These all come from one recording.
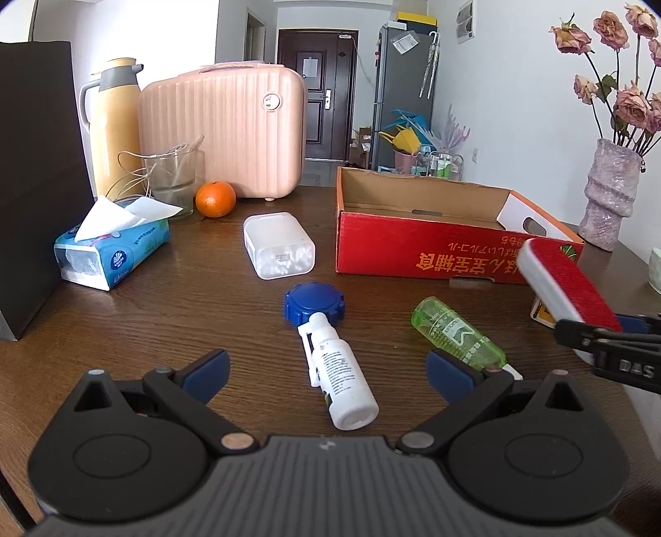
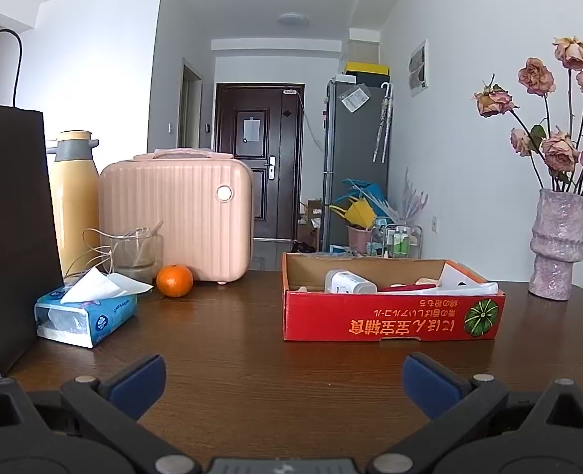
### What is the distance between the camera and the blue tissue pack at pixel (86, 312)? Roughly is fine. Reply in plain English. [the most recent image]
The camera depth at the blue tissue pack at pixel (86, 312) is 40 centimeters.

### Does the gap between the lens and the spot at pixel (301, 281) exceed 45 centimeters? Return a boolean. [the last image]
True

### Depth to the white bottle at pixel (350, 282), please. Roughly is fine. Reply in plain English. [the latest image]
The white bottle at pixel (350, 282) has a depth from the camera of 54 centimeters.

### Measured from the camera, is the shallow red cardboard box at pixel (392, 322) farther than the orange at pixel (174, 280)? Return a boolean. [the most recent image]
False

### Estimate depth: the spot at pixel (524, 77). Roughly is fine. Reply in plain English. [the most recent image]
The spot at pixel (524, 77) appears at a camera distance of 56 centimeters.

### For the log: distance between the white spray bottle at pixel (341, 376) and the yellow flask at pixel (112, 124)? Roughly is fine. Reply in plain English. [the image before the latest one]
Straight-line distance, the white spray bottle at pixel (341, 376) to the yellow flask at pixel (112, 124): 61 centimeters.

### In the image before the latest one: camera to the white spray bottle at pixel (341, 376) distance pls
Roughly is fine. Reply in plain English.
Looking through the camera, the white spray bottle at pixel (341, 376) is about 18 centimeters away.

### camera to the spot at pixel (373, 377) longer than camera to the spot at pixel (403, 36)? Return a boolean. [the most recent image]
False

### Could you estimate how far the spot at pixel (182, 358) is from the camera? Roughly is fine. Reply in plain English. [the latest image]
The range from the camera to the spot at pixel (182, 358) is 42 centimeters.

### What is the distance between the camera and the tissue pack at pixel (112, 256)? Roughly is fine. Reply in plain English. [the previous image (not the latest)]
In camera coordinates, the tissue pack at pixel (112, 256) has a depth of 27 centimeters.

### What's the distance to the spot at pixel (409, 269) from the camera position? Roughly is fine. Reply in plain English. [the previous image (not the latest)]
The distance between the camera and the spot at pixel (409, 269) comes out to 33 centimeters.

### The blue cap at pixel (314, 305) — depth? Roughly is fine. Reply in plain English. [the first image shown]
Seen from the camera, the blue cap at pixel (314, 305) lies at a depth of 26 centimeters.

